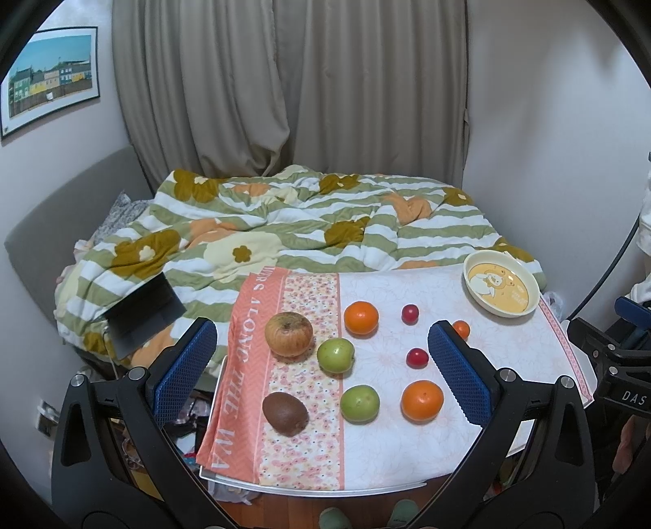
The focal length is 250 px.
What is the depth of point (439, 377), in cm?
32.2
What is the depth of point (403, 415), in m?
0.282
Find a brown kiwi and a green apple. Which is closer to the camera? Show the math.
Brown kiwi: pixel (288, 416), depth ~ 26.1 cm
Green apple: pixel (335, 355), depth ~ 32.6 cm
Compare the depths: 26.1 < 32.6
Closer to the camera: brown kiwi
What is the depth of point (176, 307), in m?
0.685
